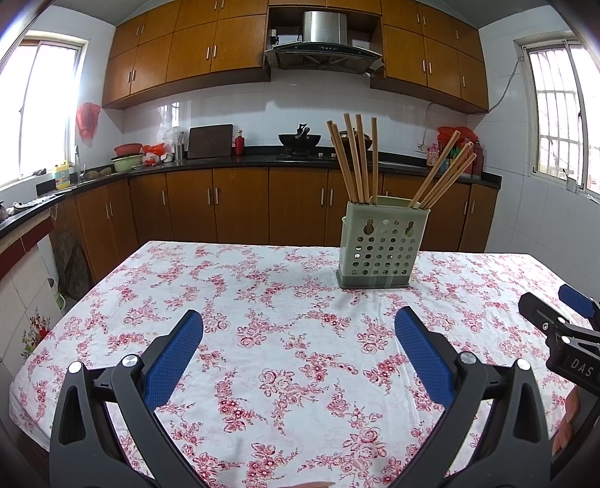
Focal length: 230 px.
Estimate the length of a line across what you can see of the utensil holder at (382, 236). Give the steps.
Physical size ≈ 15.3 cm
Opposite edges: (377, 288), (388, 196)
Size in pixels = √((388 − 377)² + (288 − 196)²) = 93 px
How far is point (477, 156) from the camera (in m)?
1.494
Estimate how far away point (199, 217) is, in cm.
150.8
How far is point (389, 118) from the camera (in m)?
1.741
